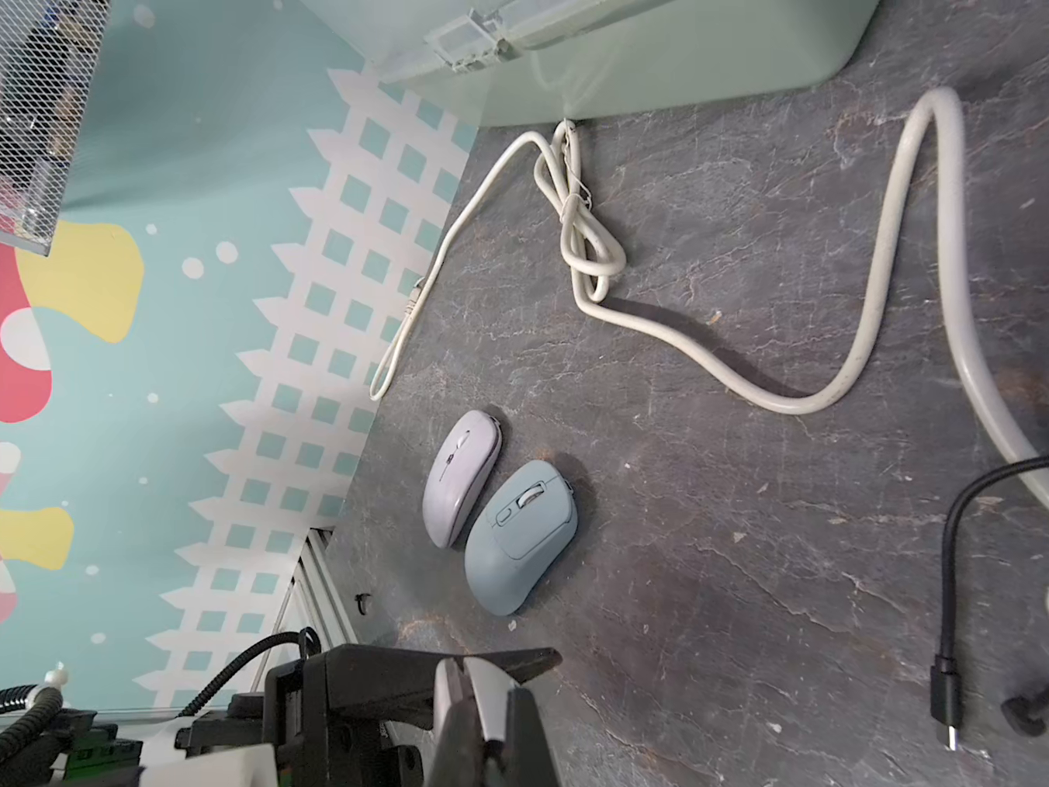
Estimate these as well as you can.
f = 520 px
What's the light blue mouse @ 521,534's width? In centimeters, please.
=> 5.7 cm
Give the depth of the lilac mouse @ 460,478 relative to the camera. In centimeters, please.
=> 41.3 cm
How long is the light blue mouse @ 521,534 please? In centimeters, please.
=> 9.9 cm
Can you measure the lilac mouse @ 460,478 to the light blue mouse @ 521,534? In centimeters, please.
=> 9.7 cm
